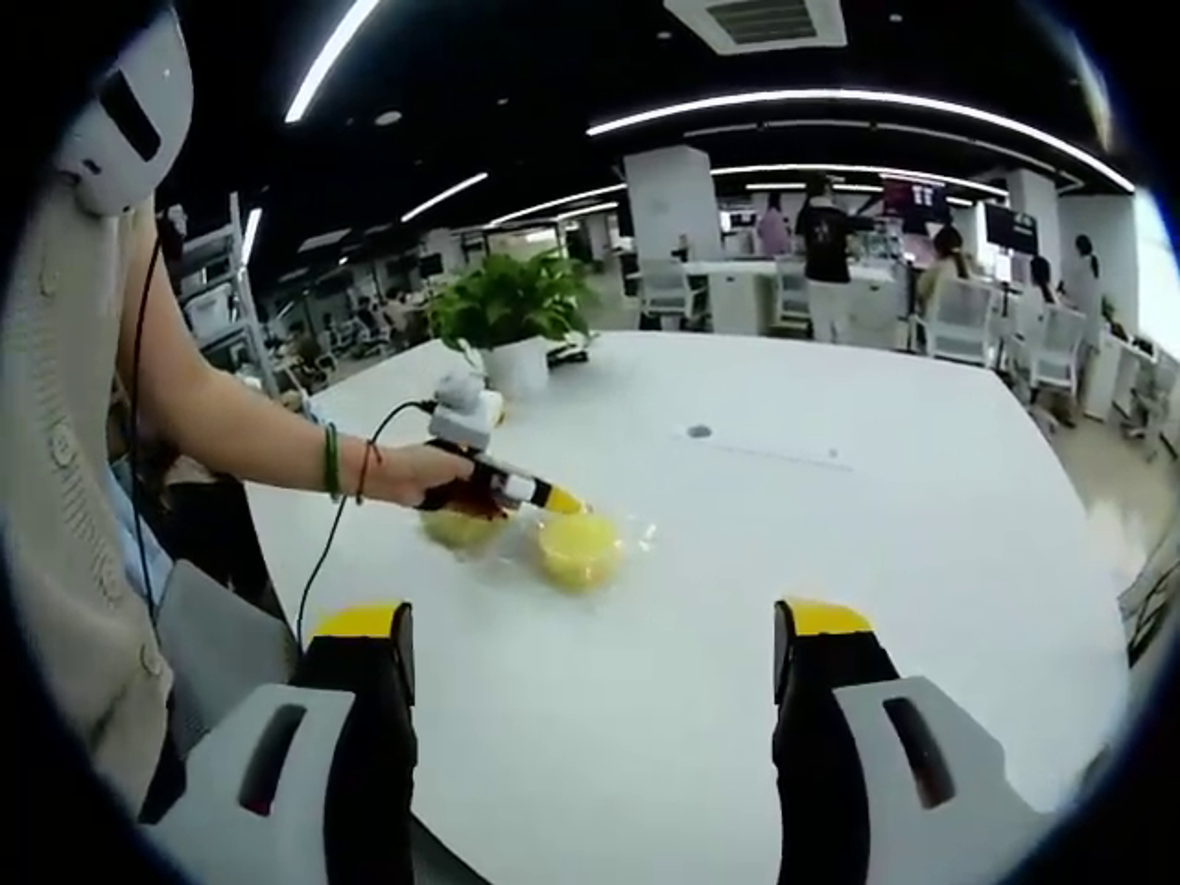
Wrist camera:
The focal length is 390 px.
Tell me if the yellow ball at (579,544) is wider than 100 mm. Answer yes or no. No
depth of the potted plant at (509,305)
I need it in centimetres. 76 cm from the camera.
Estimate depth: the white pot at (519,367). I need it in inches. Approximately 32 in.
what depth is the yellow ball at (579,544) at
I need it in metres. The yellow ball at (579,544) sits about 0.37 m away.
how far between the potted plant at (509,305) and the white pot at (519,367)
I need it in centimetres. It's about 14 cm.
